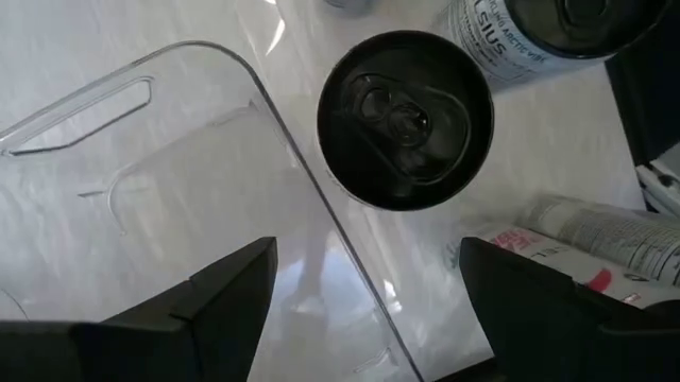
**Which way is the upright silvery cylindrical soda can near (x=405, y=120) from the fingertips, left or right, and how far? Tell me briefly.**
It comes to 1.2 centimetres right.

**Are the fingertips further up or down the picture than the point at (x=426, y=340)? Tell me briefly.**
The fingertips are further up in the picture.

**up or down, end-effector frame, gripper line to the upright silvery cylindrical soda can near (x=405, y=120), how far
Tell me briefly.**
Should be 3.8 centimetres up.

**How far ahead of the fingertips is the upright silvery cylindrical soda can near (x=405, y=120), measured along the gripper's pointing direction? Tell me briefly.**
That'd be 2.6 centimetres.

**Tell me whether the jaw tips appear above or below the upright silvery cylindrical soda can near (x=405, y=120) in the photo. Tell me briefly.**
The jaw tips appear below the upright silvery cylindrical soda can near (x=405, y=120) in the photo.

